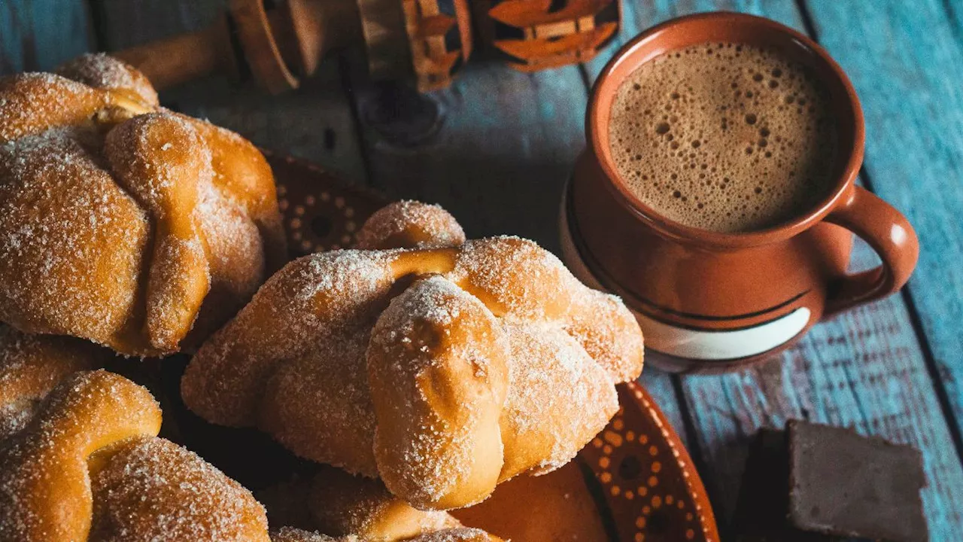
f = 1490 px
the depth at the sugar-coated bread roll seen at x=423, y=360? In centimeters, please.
Looks like 38.3 cm.
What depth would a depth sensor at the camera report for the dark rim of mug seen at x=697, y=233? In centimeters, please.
43.7 cm or so.
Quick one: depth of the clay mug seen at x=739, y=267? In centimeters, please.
I'd estimate 45.8 cm.
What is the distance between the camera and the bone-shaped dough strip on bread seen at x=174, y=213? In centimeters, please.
Maybe 40.7 cm.
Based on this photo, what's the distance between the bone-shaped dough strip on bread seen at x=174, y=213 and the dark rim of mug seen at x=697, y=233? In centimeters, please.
Roughly 15.1 cm in a straight line.
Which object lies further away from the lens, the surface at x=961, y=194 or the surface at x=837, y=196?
It would be the surface at x=961, y=194.
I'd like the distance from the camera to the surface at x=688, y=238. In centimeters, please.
Somewhere near 44.0 cm.
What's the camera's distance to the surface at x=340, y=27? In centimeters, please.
Somewhere near 52.5 cm.
